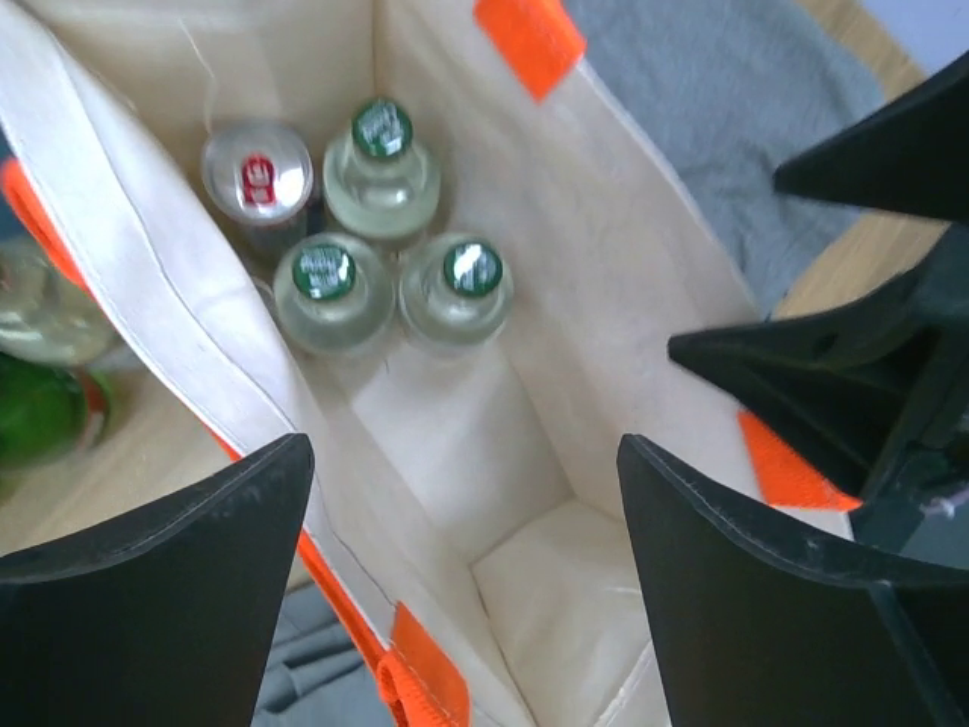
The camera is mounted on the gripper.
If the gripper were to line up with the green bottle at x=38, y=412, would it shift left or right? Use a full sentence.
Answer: Aligning the TCP with the green bottle at x=38, y=412 requires a shift to the left.
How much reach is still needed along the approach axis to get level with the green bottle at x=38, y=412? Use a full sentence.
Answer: Measured along the approach axis, the fingertips are short of the green bottle at x=38, y=412 by 4.0 in.
